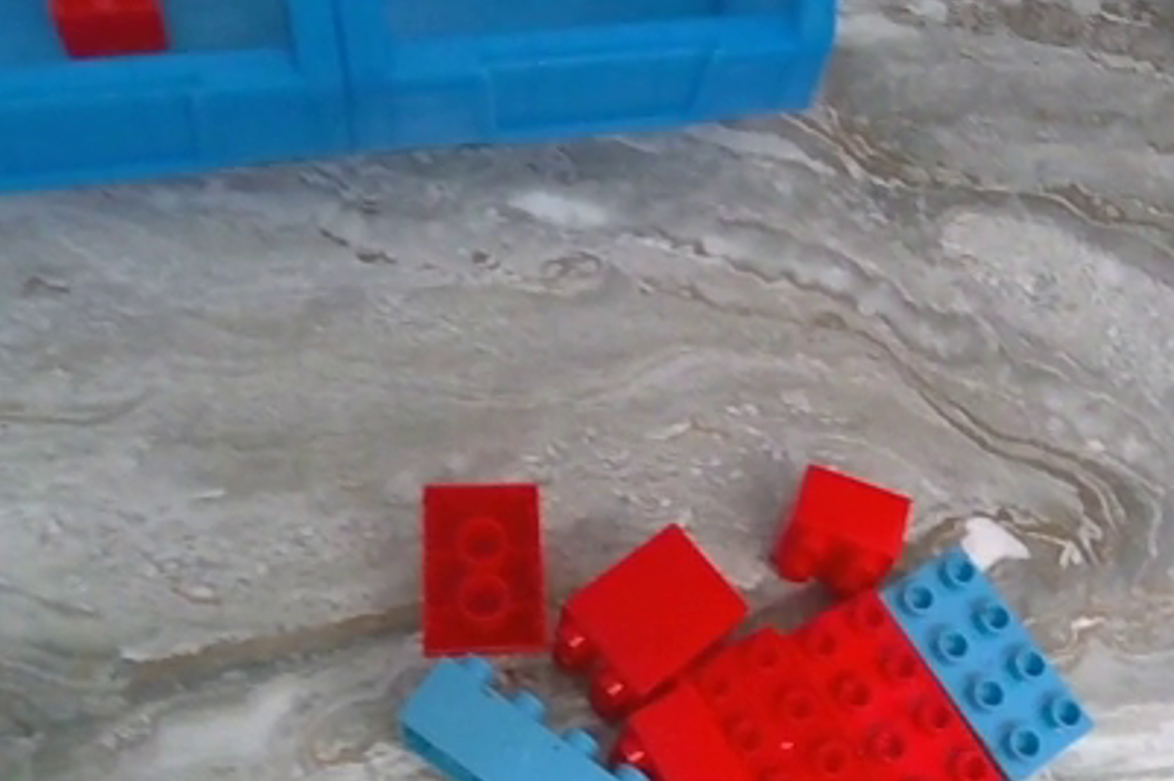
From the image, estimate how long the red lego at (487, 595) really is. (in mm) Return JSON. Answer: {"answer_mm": 46}
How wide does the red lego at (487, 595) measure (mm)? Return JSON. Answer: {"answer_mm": 31}
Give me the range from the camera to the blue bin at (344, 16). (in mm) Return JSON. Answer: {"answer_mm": 317}
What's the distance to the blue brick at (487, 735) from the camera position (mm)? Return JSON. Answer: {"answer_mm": 278}
